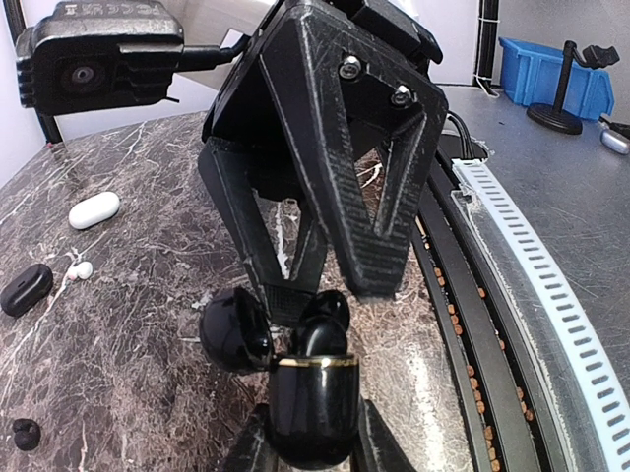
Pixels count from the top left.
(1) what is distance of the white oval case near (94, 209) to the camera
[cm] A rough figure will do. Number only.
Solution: 33
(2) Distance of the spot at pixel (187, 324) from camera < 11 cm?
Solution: no
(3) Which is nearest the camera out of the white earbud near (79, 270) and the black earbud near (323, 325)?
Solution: black earbud
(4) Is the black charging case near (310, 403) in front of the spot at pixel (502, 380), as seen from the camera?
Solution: yes
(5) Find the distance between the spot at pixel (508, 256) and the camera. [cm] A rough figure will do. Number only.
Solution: 25
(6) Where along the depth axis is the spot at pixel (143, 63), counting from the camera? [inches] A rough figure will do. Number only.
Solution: 3
